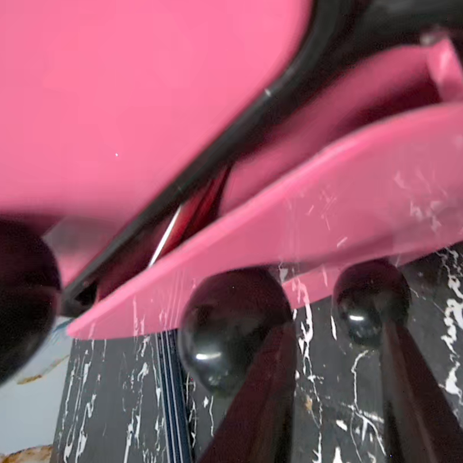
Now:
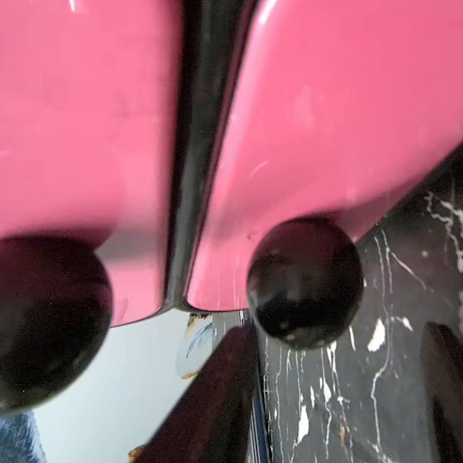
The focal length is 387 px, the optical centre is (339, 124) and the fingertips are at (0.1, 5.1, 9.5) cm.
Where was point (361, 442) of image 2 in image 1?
[333, 406]
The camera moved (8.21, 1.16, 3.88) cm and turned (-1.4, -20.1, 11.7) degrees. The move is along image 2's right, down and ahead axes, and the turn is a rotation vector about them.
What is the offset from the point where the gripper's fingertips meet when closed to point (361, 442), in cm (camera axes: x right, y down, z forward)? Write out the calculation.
Same point in image 1: (333, 406)
Lens distortion: small
Without the rotation = (333, 406) rotated by (1.4, 20.1, -11.7) degrees = (534, 396)
Parallax in x = 534 − 361 = 173 px
Pixels from centre = 534 − 339 = 195 px
Depth = (focal length × move right − pixels from centre × move ahead) / parallax = (387 × 8.21 − 195 × 3.88) / 173 = (3177.27 − 756.6) / 173 = 2420.67 / 173 = 14.0 cm
Right of the camera ≈ 0.8 cm
Down from the camera ≈ 10.7 cm
Offset = (right, down, depth) − fingertips = (0.8, 10.7, 14.0) − (0.1, 5.1, 9.5) = (0.7, 5.6, 4.5) cm
Is that point where the fingertips would close? no
